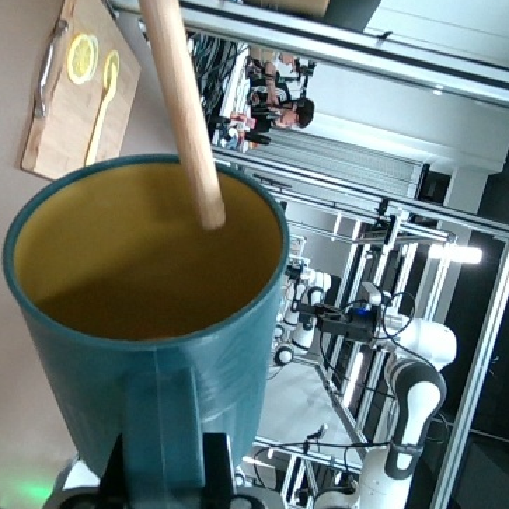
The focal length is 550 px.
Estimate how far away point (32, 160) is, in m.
0.635
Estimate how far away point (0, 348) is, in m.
0.724
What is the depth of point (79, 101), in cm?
71.0
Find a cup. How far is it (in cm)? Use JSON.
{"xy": [150, 310], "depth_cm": 21.7}
